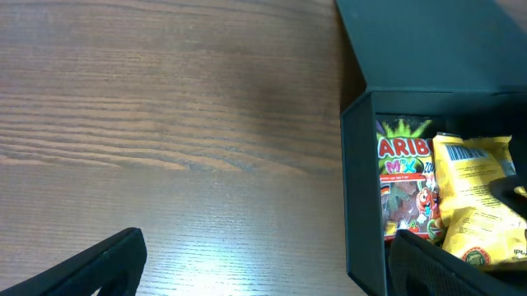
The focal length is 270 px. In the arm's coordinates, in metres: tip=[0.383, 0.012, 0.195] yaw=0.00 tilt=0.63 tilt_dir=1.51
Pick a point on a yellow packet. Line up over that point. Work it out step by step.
Yellow packet: pixel (477, 197)
Spot straight below the gripper: (256, 210)
Error right in the image ≈ 0.220 m
Error up in the image ≈ 0.015 m
Image right, in the arm's axes = (cos(yaw), sin(yaw)) = (cos(0.00), sin(0.00)) = (1.000, 0.000)
Image up, in the arm's axes = (-sin(yaw), cos(yaw)) = (0.000, 1.000)
Move = error right × image right + error up × image up = 0.220 × (1.000, 0.000) + 0.015 × (0.000, 1.000) = (0.220, 0.015) m
Goal = tip + move = (0.383, 0.012) + (0.220, 0.015) = (0.603, 0.027) m
Length of the move = √(0.220² + 0.015²) = 0.221 m
Lined up to begin with (within 0.02 m)? 0.221 ≥ 0.02, so no
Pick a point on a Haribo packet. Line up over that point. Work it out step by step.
Haribo packet: pixel (404, 181)
Spot straight below the gripper: (256, 210)
Error right in the image ≈ 0.158 m
Error up in the image ≈ 0.032 m
Image right, in the arm's axes = (cos(yaw), sin(yaw)) = (cos(0.00), sin(0.00)) = (1.000, 0.000)
Image up, in the arm's axes = (-sin(yaw), cos(yaw)) = (0.000, 1.000)
Move = error right × image right + error up × image up = 0.158 × (1.000, 0.000) + 0.032 × (0.000, 1.000) = (0.158, 0.032) m
Goal = tip + move = (0.383, 0.012) + (0.158, 0.032) = (0.541, 0.044) m
Length of the move = √(0.158² + 0.032²) = 0.161 m
Lined up to begin with (within 0.02 m)? 0.161 ≥ 0.02, so no
